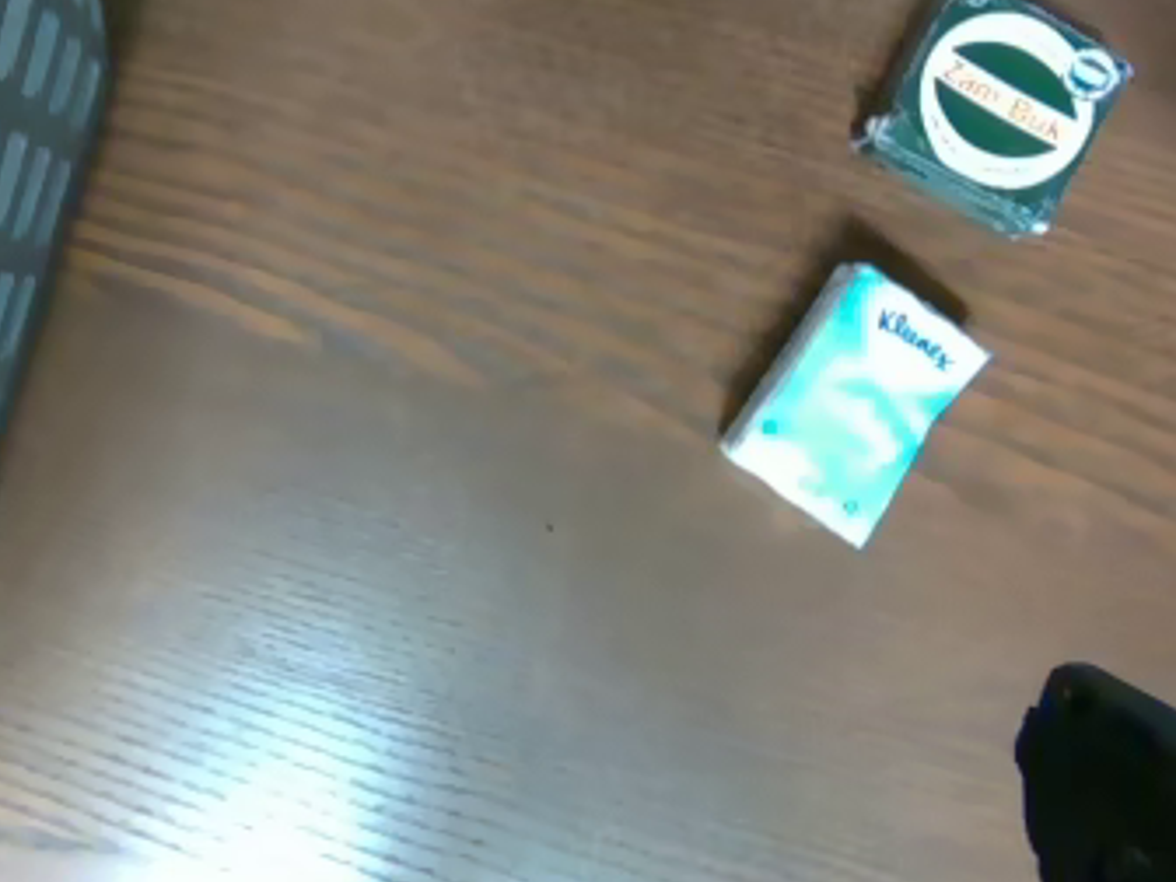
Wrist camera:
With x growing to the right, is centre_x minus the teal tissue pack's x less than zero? yes
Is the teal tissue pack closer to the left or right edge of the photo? right
